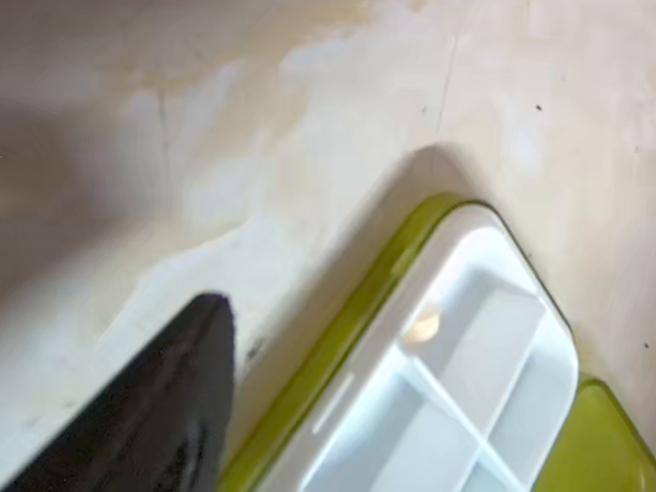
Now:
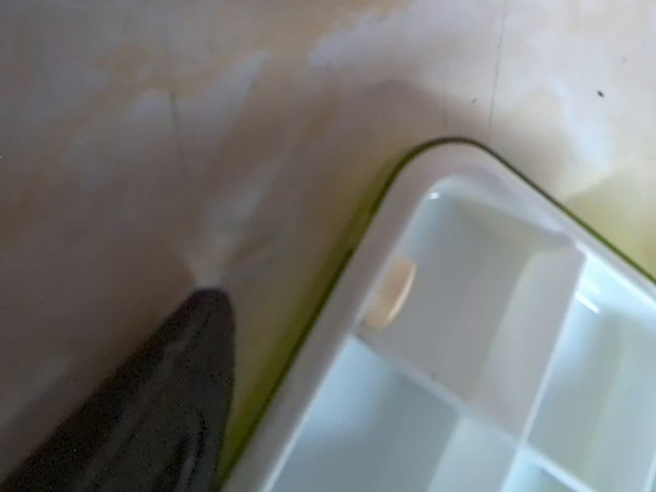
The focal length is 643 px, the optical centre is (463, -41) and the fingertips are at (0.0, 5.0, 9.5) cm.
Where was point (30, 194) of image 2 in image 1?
[35, 178]
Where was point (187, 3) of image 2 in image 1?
[178, 14]
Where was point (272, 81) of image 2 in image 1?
[248, 86]
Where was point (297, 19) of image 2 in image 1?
[273, 32]
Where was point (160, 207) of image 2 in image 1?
[145, 194]
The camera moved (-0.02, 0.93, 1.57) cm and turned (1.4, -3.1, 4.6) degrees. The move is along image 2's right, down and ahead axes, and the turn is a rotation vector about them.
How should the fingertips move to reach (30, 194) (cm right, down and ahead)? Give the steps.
Same point in image 1: (35, 178)
Lens distortion: small
With the camera's turn undone = (35, 178) rotated by (-1.4, 3.1, -4.6) degrees = (99, 220)
Disparity in x = 99 − 30 = 69 px
Pixels from centre = 99 − 463 = -364 px
Depth = (focal length × move right − pixels from centre × move ahead) / disparity = (643 × (-0.02) − (-364) × 1.57) / 69 = (-12.86 − (-571.48)) / 69 = 558.62 / 69 = 8.1 cm
Right of the camera ≈ -5.5 cm
Down from the camera ≈ 2.8 cm
Offset = (right, down, depth) − fingertips = (-5.5, 2.8, 8.1) − (0.0, 5.0, 9.5) = (-5.5, -2.2, -1.4) cm
Would closing now pinch that exact spot? no
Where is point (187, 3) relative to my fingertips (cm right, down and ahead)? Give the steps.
Same point in image 1: (178, 14)
Lens distortion: small
With the camera's turn undone = (178, 14) rotated by (-1.4, 3.1, -4.6) degrees = (224, 49)
Disparity in y = 49 − 3 = 46 px
Pixels from centre = 49 − (-41) = 90 px
Depth = (focal length × move down − pixels from centre × move ahead) / disparity = (643 × 0.93 − 90 × 1.57) / 46 = (597.99 − 141.3) / 46 = 456.69 / 46 = 9.9 cm
Right of the camera = (x − centre x) × depth / focal length = (187 − 463) × 9.9 / 643 = -4.2 cm
Down from the camera = (y − centre y) × depth / focal length = (3 − (-41)) × 9.9 / 643 = 0.7 cm
Offset = (right, down, depth) − fingertips = (-4.2, 0.7, 9.9) − (0.0, 5.0, 9.5) = (-4.2, -4.3, 0.4) cm
Would closing now pinch that exact spot? no
